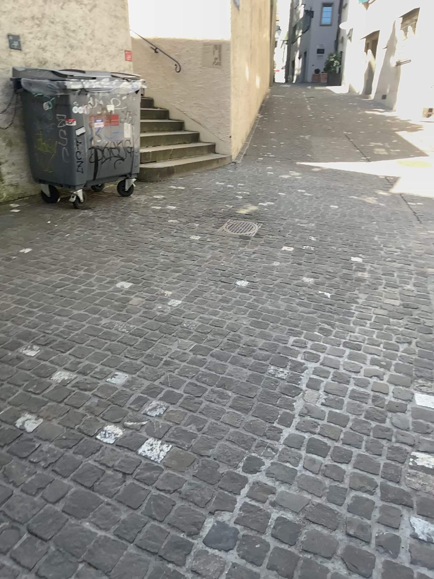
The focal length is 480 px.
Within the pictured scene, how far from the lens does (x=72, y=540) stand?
1.50 m

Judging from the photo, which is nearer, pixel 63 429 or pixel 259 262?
pixel 63 429

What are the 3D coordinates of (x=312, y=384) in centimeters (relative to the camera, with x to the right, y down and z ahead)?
(45, 47, 233)

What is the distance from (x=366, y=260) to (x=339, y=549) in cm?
295

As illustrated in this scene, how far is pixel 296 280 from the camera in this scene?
3555mm

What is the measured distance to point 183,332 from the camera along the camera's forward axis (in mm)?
2717

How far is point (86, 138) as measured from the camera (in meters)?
4.84

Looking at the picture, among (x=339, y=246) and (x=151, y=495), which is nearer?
(x=151, y=495)

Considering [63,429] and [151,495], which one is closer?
[151,495]

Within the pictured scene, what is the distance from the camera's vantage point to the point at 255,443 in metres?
1.93

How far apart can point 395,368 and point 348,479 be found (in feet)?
2.95

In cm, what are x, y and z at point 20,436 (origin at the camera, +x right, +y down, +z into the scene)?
(-77, 58, 189)

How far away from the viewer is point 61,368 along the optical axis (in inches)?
91.7

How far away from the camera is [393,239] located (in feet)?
15.6

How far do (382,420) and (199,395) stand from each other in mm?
811

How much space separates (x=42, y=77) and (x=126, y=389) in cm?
356

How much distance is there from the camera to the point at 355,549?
1.51 meters

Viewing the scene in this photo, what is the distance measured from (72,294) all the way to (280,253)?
1796mm

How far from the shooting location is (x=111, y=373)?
2.31 m

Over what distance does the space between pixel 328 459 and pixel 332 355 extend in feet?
2.66

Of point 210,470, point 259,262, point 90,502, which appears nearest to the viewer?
point 90,502

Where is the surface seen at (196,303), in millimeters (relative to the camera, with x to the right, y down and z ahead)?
(-136, 97, 3080)

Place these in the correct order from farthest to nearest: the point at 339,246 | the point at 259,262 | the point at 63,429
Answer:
1. the point at 339,246
2. the point at 259,262
3. the point at 63,429
